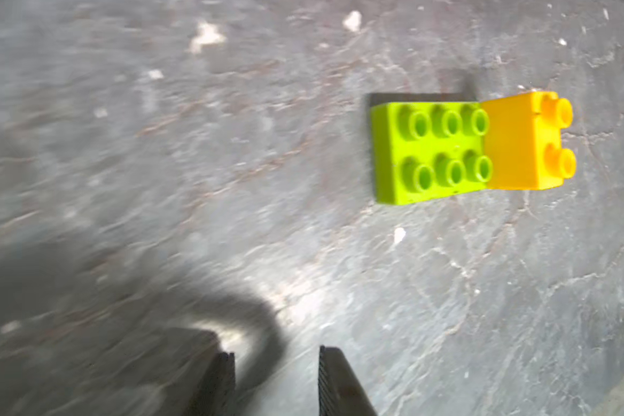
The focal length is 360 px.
**Which way, leftward or rightward in the camera's view, must the yellow brick at (529,117) be slid to knock into the lime green brick at (433,162)?**
leftward

**If the lime green brick at (433,162) slid into the yellow brick at (529,117), which way would the yellow brick at (529,117) get knocked from the camera's view, right or left?**
right

